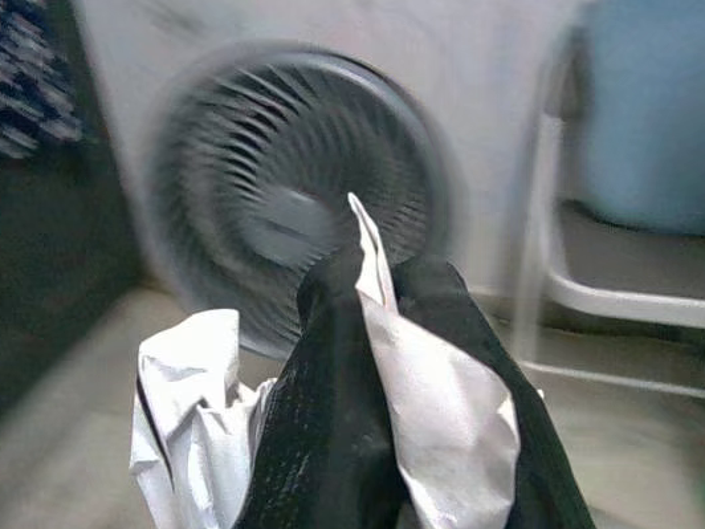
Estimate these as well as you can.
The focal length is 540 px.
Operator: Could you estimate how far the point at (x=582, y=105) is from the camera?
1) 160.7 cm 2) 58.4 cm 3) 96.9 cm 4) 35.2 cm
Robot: 3
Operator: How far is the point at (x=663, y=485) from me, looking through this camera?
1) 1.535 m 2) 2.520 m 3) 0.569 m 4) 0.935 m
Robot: 4
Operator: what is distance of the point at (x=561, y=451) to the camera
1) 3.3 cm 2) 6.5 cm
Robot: 2
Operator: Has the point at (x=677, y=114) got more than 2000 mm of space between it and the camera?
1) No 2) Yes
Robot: 1
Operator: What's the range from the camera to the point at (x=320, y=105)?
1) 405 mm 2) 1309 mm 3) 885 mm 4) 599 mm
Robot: 1
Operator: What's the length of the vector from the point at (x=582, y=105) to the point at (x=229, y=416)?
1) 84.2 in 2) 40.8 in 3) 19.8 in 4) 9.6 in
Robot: 2
